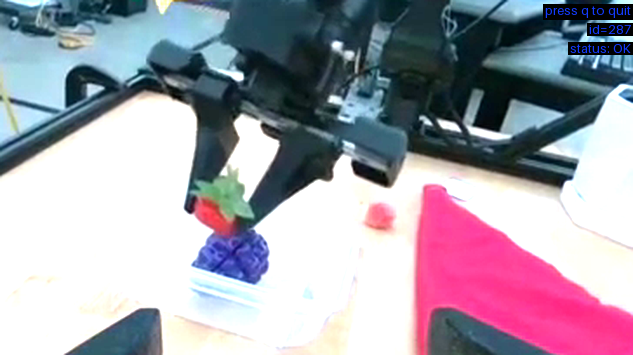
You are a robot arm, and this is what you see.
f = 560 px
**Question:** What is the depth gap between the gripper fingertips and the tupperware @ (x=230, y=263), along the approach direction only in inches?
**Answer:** approximately 10.7 inches

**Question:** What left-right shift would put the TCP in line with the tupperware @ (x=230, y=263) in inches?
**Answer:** left: 0.9 inches

